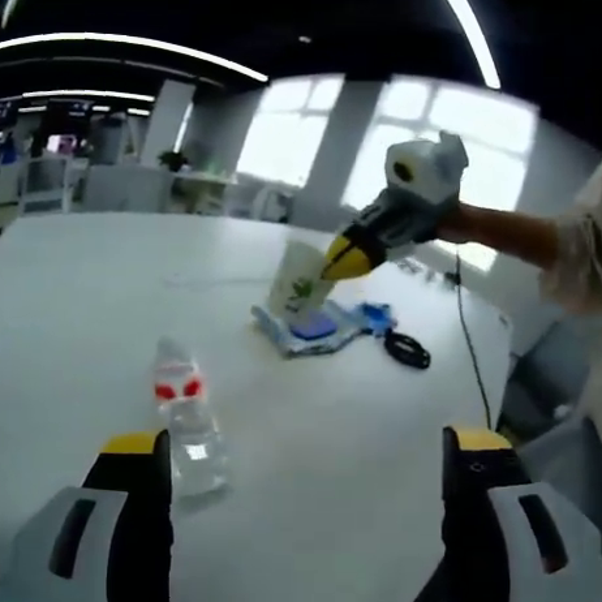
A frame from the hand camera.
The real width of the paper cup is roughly 6 cm.
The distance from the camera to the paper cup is 29 cm.
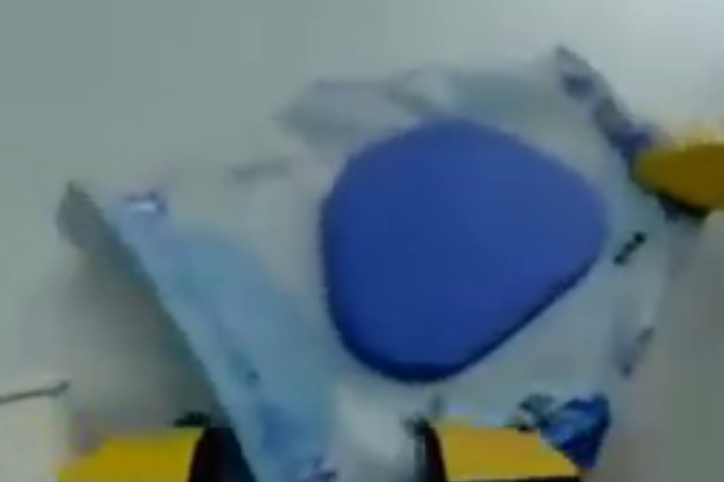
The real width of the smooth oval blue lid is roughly 7 cm.
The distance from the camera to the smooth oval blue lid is 17 cm.
